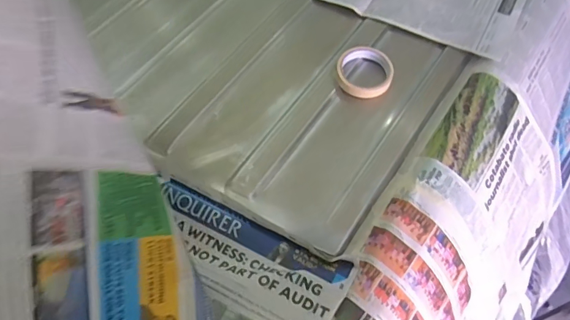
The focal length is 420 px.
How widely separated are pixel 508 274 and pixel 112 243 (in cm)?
65.3

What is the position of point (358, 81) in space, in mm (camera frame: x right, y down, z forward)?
(125, -132, 705)

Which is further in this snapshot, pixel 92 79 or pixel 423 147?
pixel 423 147

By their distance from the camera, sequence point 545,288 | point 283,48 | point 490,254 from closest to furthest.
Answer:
point 490,254, point 283,48, point 545,288

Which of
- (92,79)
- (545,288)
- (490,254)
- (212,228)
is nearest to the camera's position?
(92,79)

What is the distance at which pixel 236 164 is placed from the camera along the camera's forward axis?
62.3 centimetres

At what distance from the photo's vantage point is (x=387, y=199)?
0.58m

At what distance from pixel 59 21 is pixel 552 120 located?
2.577 feet

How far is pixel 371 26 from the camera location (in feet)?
2.47

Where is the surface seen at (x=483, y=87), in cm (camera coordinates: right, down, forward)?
(32.2, -11.8, 66.1)

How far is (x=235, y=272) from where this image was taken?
0.54 metres

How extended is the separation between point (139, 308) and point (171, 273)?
0.04m

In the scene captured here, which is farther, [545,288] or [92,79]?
[545,288]

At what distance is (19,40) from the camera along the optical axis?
39.5 cm

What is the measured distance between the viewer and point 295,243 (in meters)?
0.56

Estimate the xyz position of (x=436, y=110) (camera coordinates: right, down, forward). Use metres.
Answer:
(0.243, -0.079, 0.658)

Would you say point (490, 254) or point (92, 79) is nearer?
point (92, 79)

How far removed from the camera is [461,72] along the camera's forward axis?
0.70 m

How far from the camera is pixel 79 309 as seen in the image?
0.39 meters

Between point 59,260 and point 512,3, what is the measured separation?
2.661 ft

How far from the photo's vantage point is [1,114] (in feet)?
1.24

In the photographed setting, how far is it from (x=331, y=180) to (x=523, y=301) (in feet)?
1.86

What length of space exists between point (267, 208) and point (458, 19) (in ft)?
1.61
